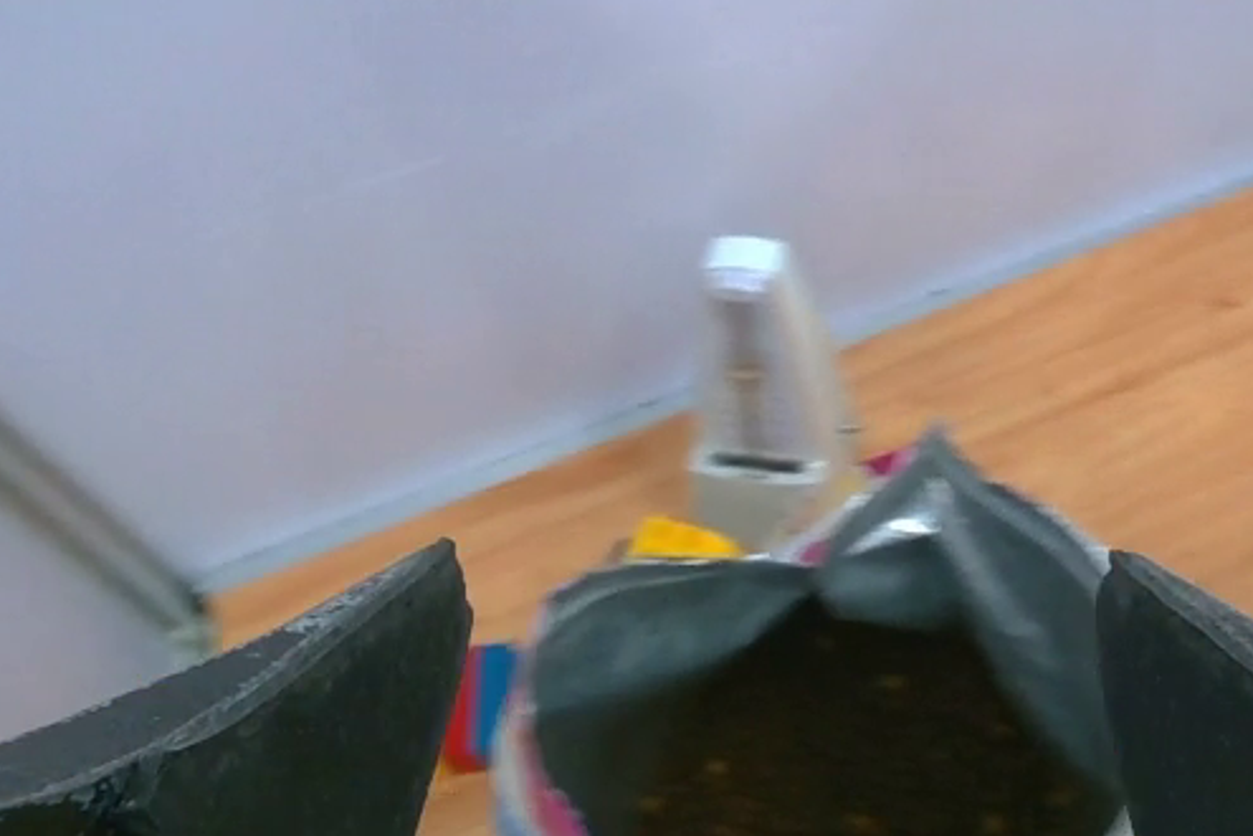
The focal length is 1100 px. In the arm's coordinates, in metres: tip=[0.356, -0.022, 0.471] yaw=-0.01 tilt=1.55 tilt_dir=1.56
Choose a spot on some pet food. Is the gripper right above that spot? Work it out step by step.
Pet food: pixel (836, 814)
Spot straight below the gripper: below the image
Gap right in the image ~ -0.015 m
Gap up in the image ~ 0.089 m
Image right, in the arm's axes = (cos(yaw), sin(yaw)) = (cos(-0.01), sin(-0.01)) = (1.000, -0.010)
Image up, in the arm's axes = (-sin(yaw), cos(yaw)) = (0.010, 1.000)
Move = gap right * image right + gap up * image up = -0.015 * (1.000, -0.010) + 0.089 * (0.010, 1.000) = (-0.014, 0.089) m
Target = tip + move = (0.356, -0.022) + (-0.014, 0.089) = (0.342, 0.067) m
Length of the move = sqrt((-0.014)**2 + 0.089**2) = 0.090 m
Lined up (within 0.02 m)? 0.090 >= 0.02, so no
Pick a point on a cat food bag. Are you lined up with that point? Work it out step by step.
Cat food bag: pixel (965, 558)
Spot straight below the gripper: below the image
Gap right in the image ~ 0.042 m
Gap up in the image ~ 0.123 m
Image right, in the arm's axes = (cos(yaw), sin(yaw)) = (cos(-0.01), sin(-0.01)) = (1.000, -0.010)
Image up, in the arm's axes = (-sin(yaw), cos(yaw)) = (0.010, 1.000)
Move = gap right * image right + gap up * image up = 0.042 * (1.000, -0.010) + 0.123 * (0.010, 1.000) = (0.043, 0.123) m
Target = tip + move = (0.356, -0.022) + (0.043, 0.123) = (0.399, 0.101) m
Length of the move = sqrt(0.043**2 + 0.123**2) = 0.130 m
Lined up (within 0.02 m)? 0.130 >= 0.02, so no
